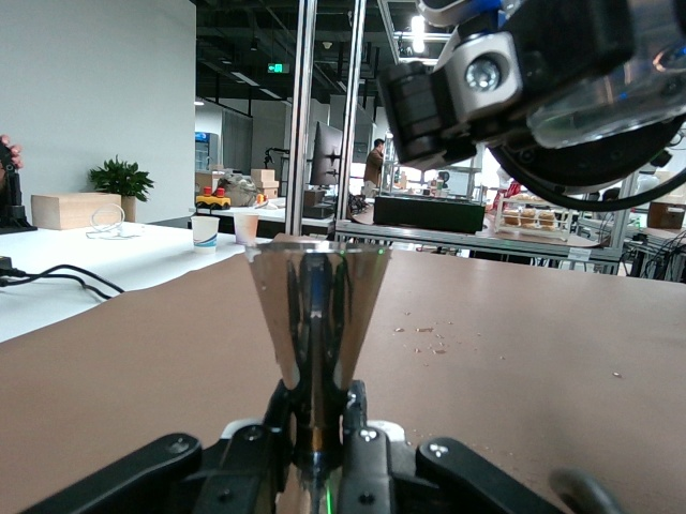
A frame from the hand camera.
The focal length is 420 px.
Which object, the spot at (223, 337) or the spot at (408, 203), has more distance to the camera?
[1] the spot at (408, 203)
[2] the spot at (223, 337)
1

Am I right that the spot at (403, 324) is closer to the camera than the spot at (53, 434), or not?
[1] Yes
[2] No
2

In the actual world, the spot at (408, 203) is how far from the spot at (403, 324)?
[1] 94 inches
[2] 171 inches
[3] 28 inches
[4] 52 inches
4

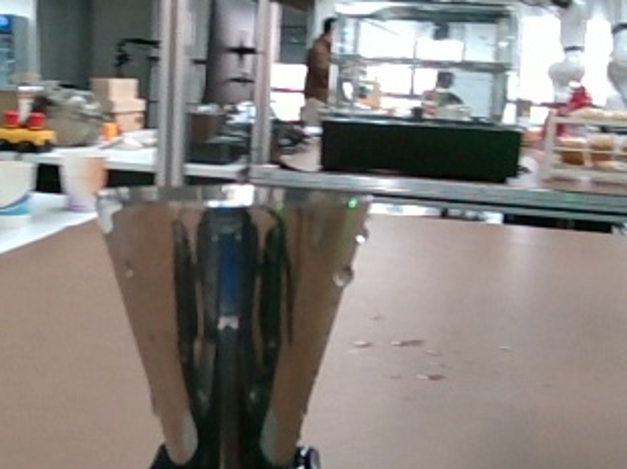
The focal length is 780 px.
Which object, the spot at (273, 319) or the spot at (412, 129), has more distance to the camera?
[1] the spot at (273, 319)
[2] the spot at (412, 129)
2

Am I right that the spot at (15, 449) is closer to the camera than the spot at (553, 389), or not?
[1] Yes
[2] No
1

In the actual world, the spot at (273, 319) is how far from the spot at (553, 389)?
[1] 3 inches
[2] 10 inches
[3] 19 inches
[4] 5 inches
3

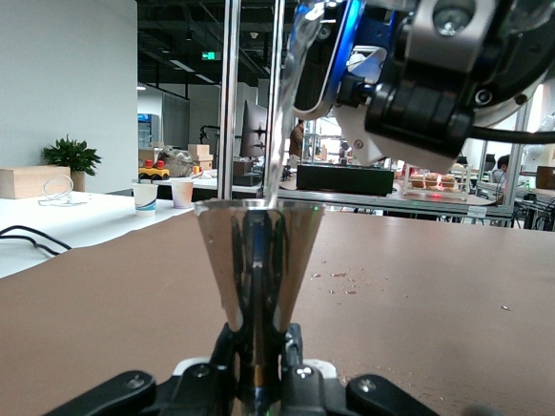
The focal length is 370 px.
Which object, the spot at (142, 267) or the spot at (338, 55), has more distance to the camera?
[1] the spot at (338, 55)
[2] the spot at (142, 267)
2

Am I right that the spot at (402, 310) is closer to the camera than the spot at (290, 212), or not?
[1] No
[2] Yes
1

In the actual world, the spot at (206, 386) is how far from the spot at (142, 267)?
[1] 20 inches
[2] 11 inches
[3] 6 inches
1

